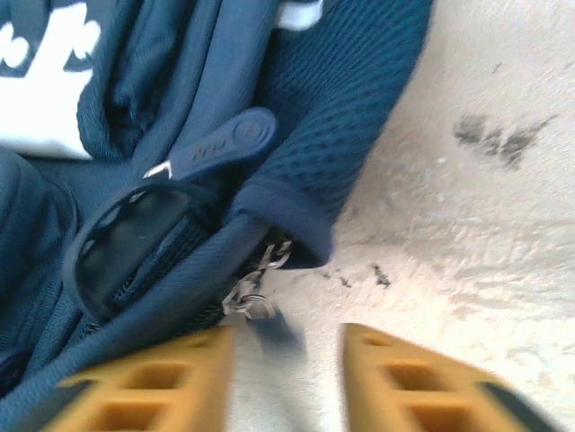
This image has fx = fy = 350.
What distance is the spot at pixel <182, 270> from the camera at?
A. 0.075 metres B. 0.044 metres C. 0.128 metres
A.
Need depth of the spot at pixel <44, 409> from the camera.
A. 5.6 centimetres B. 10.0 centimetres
A.
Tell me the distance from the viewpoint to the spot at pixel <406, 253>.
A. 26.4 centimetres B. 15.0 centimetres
B.
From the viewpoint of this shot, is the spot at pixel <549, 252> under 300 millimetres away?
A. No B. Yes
B.
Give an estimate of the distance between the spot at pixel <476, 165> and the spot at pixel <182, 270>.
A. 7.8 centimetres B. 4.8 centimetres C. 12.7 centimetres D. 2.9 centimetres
C.
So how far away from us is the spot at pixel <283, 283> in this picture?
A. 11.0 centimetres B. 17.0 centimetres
B.
